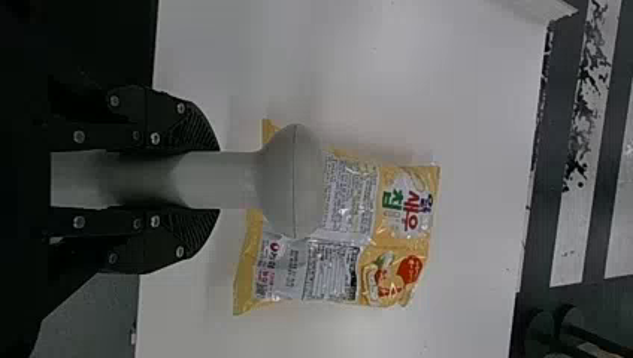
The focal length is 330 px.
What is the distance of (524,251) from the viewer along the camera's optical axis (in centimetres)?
190.0

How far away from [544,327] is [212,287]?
236.5cm

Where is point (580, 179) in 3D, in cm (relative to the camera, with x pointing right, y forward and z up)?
(170.9, 212.5, -1.4)

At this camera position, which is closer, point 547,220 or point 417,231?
point 417,231

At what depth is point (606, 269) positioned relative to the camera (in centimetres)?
241.4

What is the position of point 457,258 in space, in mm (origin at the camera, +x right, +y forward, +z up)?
(210, 500, -126)

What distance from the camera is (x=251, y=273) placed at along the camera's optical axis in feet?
1.016

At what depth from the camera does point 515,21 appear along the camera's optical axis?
1.705 ft

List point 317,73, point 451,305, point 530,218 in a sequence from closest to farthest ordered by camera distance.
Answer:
1. point 317,73
2. point 451,305
3. point 530,218

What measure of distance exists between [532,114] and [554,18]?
0.160m

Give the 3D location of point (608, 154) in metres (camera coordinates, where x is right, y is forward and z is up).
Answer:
(2.025, 2.269, 0.165)

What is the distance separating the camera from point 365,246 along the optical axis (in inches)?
13.75

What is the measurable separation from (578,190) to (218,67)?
2.556 m

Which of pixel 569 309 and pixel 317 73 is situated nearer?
pixel 317 73

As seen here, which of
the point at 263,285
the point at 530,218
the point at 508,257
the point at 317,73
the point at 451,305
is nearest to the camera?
the point at 263,285

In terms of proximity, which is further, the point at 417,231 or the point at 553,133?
the point at 553,133

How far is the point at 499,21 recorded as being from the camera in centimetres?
50.1

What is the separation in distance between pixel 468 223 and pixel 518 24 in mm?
334

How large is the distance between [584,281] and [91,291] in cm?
288.9

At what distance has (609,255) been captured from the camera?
242.1 cm

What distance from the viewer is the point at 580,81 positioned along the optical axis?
2.023m

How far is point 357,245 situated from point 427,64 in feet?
0.885

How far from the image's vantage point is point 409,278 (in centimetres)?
38.3
